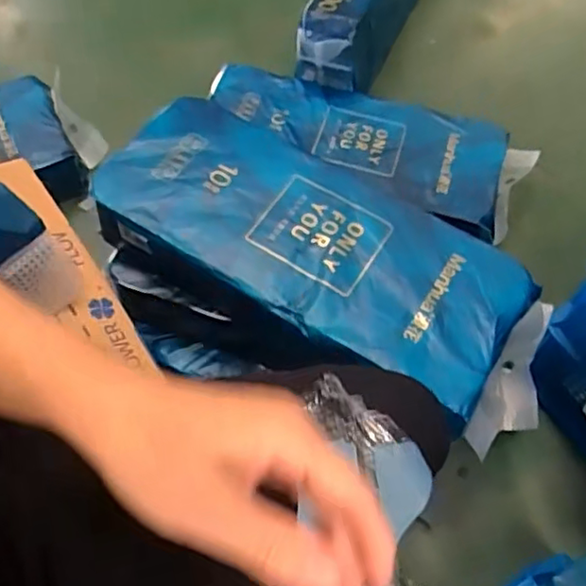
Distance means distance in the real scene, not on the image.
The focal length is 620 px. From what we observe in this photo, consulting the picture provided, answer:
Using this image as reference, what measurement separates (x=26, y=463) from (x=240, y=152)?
1.864 ft

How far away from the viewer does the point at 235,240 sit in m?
0.793

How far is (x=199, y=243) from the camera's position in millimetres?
792

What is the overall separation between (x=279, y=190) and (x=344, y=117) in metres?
0.378

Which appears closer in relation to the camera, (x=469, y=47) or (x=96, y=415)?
(x=96, y=415)

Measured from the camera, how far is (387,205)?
0.819 meters

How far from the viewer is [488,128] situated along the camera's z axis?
44.23 inches

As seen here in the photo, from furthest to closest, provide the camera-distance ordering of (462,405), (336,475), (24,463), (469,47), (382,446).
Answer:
(469,47) → (462,405) → (382,446) → (24,463) → (336,475)

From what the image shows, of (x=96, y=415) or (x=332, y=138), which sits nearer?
(x=96, y=415)

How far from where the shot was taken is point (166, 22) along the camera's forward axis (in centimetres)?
153.9

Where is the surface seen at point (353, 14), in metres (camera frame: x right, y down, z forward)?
(0.106, -0.482, 1.078)

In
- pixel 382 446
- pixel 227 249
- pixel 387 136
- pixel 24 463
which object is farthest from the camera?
pixel 387 136

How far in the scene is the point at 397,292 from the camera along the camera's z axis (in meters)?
0.743

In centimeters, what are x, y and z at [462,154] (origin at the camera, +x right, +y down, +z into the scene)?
(29.7, -24.2, 108.9)

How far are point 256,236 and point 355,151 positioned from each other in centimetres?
39.2

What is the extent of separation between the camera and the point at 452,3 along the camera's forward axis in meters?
1.372

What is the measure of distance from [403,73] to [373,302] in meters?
0.913

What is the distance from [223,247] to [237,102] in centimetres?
47.2

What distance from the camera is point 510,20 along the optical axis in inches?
54.51

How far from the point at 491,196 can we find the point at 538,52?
62.8cm

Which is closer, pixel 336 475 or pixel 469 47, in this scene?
pixel 336 475

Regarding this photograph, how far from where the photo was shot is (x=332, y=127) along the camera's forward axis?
111.9cm

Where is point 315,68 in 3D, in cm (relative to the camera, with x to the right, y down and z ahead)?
(4.1, -41.4, 114.9)
